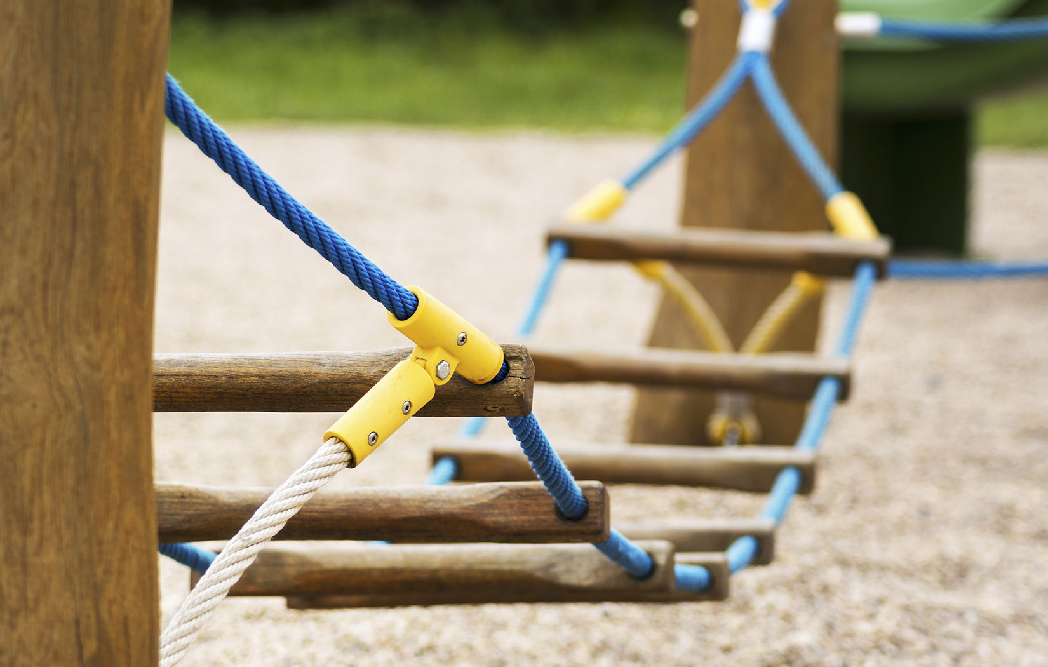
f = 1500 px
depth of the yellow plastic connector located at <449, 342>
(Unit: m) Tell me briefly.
It's roughly 1.11 metres from the lens.
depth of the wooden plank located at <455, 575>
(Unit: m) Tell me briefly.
It's roughly 1.38 metres from the lens.
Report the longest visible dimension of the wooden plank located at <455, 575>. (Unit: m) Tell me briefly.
I'd put the wooden plank located at <455, 575> at 0.44 metres.
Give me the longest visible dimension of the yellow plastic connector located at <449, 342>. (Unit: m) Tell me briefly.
0.09 metres or so.
